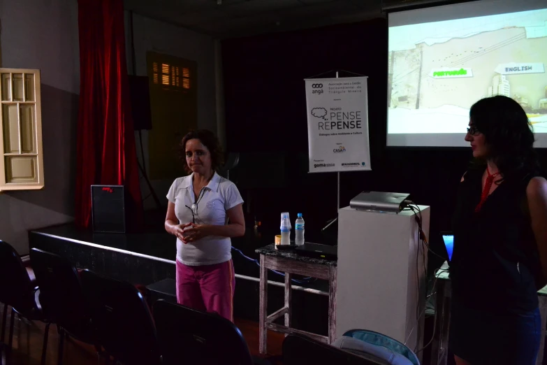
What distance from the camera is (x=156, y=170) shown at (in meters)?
6.29

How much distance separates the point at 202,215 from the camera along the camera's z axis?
214 centimetres

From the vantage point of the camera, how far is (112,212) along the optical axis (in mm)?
4582

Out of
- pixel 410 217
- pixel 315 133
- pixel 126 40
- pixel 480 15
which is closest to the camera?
pixel 410 217

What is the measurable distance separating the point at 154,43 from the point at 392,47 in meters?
3.44

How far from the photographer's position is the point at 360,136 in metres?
3.45

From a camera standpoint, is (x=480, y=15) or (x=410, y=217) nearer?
(x=410, y=217)

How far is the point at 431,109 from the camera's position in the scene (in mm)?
4336

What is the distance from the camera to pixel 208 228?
2078 millimetres

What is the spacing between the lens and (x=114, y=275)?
400cm

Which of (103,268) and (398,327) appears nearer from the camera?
(398,327)

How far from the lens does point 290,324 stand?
2.96m

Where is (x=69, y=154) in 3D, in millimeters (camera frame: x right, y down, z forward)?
(-2473, -334, 5113)

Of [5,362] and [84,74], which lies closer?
[5,362]

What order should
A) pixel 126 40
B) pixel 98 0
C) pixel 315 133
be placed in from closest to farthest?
pixel 315 133
pixel 98 0
pixel 126 40

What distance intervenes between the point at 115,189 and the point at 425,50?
3.56 meters

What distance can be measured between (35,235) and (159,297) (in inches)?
109

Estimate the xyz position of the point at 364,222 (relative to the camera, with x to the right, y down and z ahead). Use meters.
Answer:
(0.43, 0.19, 2.00)

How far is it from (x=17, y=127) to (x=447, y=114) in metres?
4.33

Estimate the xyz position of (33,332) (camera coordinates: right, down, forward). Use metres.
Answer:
(-1.74, 1.08, 3.05)

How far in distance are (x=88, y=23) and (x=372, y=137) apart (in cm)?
381

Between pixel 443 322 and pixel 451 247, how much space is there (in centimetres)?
45

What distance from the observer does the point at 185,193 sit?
7.27ft
